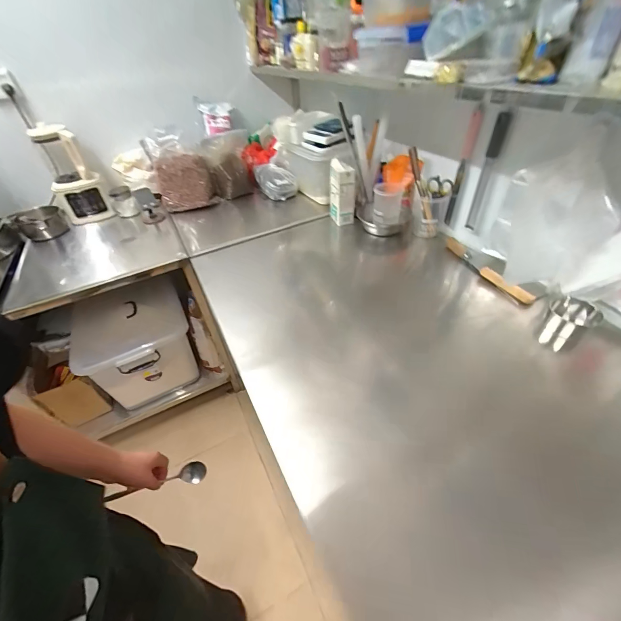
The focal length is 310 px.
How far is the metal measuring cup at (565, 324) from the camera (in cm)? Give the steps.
Edge pixels: (576, 298), (555, 352)
Physical size ~ 13.3 cm
Size in the image = sqrt((576 - 555)**2 + (352 - 298)**2) = 58 px
Distance from the camera = focal length * physical size / size in the image = 310 * 13.3 / 58 = 71.1 cm
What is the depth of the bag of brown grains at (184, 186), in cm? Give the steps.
Edge pixels: (156, 183), (212, 183)
Physical size ~ 23.3 cm
Size in the image = 212 - 156 = 56 px
Distance from the camera = focal length * physical size / size in the image = 310 * 23.3 / 56 = 129.0 cm
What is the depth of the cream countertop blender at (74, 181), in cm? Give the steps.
Edge pixels: (49, 124), (91, 223)
Physical size ~ 43.2 cm
Size in the image = sqrt((91 - 49)**2 + (223 - 124)**2) = 108 px
Distance from the camera = focal length * physical size / size in the image = 310 * 43.2 / 108 = 124.0 cm
